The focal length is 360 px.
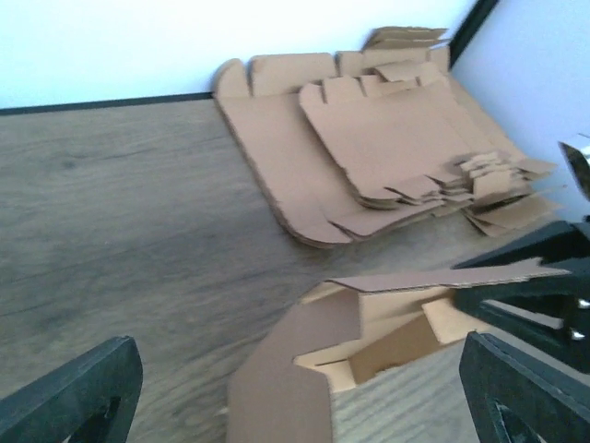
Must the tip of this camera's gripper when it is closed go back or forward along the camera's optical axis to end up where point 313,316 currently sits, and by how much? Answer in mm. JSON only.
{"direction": "forward", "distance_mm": 94}

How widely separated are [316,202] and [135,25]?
12.83 inches

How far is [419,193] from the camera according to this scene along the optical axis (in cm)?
52.3

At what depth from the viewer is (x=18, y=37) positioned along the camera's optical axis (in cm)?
40.9

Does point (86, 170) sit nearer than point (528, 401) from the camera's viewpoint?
No

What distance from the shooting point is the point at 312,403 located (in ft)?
0.558

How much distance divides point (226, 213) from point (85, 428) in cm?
38.3

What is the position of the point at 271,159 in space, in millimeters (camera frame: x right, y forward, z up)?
(-39, 517, 93)

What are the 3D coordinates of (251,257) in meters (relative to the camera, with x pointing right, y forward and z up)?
(-0.057, 0.432, -0.039)

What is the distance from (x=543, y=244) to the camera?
23.3 cm

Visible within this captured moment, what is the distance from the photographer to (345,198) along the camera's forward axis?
515 mm

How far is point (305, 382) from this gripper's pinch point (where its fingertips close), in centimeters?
9.3

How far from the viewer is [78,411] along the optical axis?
71mm

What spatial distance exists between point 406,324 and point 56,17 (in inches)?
19.54

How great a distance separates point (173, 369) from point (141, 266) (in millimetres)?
115

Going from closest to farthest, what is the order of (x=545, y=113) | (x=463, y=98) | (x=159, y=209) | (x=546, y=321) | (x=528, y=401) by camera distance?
(x=528, y=401) < (x=546, y=321) < (x=159, y=209) < (x=545, y=113) < (x=463, y=98)

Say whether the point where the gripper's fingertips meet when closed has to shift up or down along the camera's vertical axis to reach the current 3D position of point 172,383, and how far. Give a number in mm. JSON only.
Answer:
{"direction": "down", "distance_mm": 113}

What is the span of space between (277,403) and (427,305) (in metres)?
0.109

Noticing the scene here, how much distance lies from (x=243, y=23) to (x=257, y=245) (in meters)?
0.331

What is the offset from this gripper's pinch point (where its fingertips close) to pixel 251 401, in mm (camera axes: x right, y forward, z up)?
(-35, 165, -93)

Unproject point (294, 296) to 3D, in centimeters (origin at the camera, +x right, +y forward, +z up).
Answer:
(-0.5, 41.9, -8.3)

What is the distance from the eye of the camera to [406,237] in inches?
20.43

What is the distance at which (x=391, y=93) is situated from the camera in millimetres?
662

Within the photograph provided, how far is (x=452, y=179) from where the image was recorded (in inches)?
22.15

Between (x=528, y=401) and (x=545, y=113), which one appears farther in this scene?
(x=545, y=113)

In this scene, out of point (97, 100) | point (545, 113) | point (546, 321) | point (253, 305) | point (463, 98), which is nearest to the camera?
point (546, 321)

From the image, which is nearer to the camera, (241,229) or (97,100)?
(241,229)
